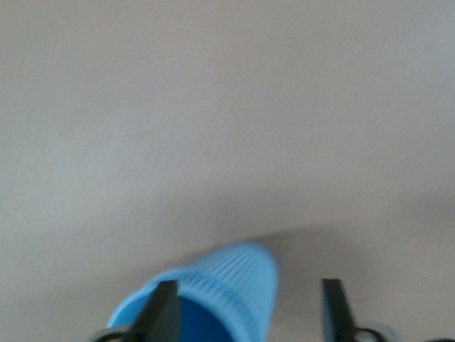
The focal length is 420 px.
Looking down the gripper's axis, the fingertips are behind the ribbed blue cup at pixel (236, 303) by 0.052m.
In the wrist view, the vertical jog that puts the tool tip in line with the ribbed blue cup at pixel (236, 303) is 0.028m down.
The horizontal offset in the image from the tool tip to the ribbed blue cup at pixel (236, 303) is 0.010m to the left.
